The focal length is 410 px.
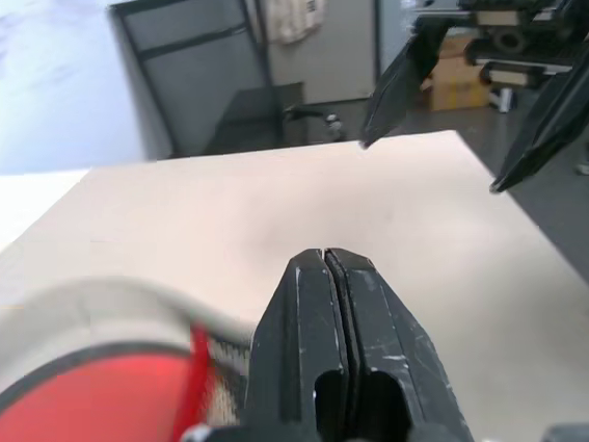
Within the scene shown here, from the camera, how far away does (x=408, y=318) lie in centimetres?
7.1

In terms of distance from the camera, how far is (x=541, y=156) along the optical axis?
0.16m

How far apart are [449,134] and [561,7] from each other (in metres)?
0.46

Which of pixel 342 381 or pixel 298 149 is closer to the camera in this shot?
pixel 342 381

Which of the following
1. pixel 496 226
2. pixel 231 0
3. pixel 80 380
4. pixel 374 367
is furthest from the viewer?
pixel 231 0

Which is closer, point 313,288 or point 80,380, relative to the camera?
point 313,288

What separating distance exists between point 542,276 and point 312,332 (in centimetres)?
33.6

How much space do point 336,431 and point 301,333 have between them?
0.02 metres

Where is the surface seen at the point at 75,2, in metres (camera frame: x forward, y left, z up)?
(0.968, 0.522, 0.521)

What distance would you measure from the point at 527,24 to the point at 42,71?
37.52 inches

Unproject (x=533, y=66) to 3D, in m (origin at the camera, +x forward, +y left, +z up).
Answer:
(0.201, -0.117, 0.076)

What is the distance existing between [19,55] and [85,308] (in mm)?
695

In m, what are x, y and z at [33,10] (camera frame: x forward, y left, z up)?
(0.848, 0.545, 0.440)

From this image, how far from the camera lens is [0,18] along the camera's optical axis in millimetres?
772

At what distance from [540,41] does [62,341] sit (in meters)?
0.39

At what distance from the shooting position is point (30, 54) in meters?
0.83

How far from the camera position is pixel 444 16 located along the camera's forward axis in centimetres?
20.2

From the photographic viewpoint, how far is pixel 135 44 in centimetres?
100.6

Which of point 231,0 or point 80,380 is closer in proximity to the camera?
point 80,380

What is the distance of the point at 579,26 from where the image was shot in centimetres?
17.9

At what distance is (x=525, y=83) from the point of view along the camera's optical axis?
208 mm

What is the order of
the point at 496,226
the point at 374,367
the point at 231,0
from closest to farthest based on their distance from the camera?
the point at 374,367 < the point at 496,226 < the point at 231,0

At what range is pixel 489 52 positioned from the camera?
0.21 meters
